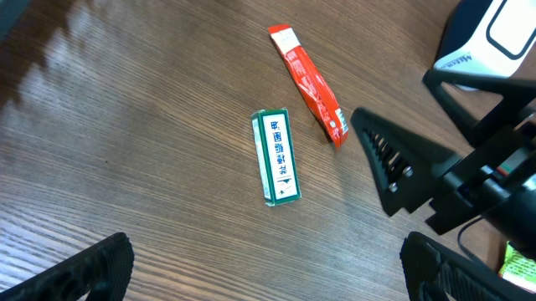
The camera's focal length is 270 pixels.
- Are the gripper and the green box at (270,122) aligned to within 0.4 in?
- No.
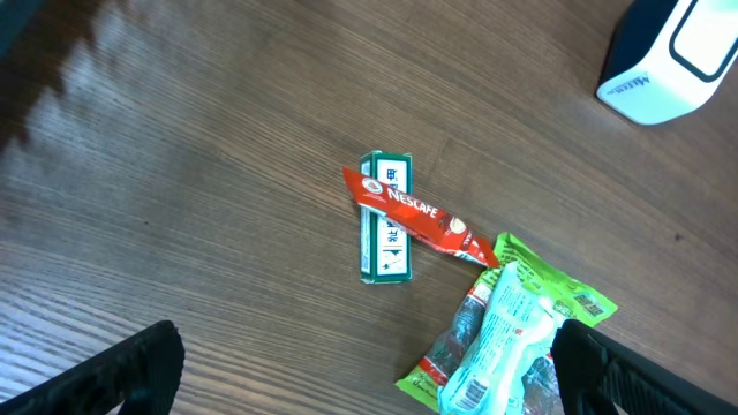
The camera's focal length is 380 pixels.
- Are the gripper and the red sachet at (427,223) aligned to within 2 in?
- No.
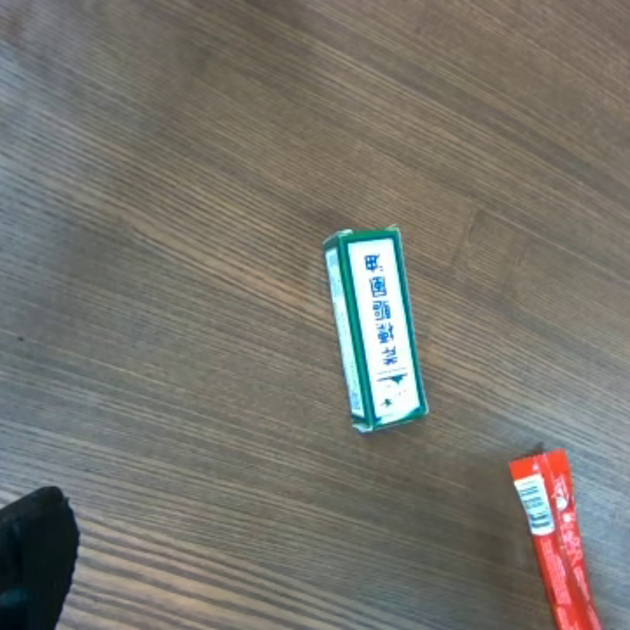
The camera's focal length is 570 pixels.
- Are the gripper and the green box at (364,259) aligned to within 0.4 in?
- No.
